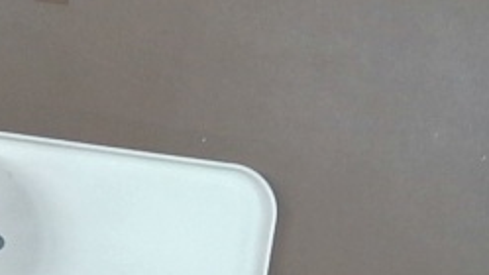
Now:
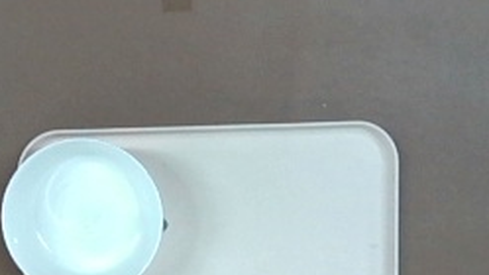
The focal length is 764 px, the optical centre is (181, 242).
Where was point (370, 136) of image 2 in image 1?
[249, 184]
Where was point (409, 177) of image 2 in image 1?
[288, 237]
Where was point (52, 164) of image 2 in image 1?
out of view
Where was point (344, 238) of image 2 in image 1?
out of view
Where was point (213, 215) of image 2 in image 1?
[57, 241]
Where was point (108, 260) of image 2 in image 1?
out of view
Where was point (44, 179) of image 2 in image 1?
out of view
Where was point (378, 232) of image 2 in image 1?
out of view
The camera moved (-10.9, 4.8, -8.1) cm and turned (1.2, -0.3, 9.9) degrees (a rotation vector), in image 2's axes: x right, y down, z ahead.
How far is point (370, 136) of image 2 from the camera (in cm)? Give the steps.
Match in image 1: (249, 184)
Lens distortion: small
With the camera's turn undone = (249, 184) rotated by (-1.2, 0.3, -9.9) degrees = (243, 189)
Disparity in x = 243 - 370 = -127 px
Pixels from centre = 243 - 181 = 62 px
Depth = (focal length × move right - pixels from centre × move ahead) / disparity = (764 × (-10.9) - 62 × (-8.1)) / (-127) = (-8327.6 - (-502.2)) / (-127) = -7825.4 / (-127) = 61.6 cm
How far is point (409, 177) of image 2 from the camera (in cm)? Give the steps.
Match in image 1: (288, 237)
Lens distortion: small
With the camera's turn undone = (288, 237) rotated by (-1.2, 0.3, -9.9) degrees = (291, 234)
Disparity in x = 291 - 409 = -118 px
Pixels from centre = 291 - 181 = 110 px
Depth = (focal length × move right - pixels from centre × move ahead) / disparity = (764 × (-10.9) - 110 × (-8.1)) / (-118) = (-8327.6 - (-891)) / (-118) = -7436.6 / (-118) = 63.0 cm
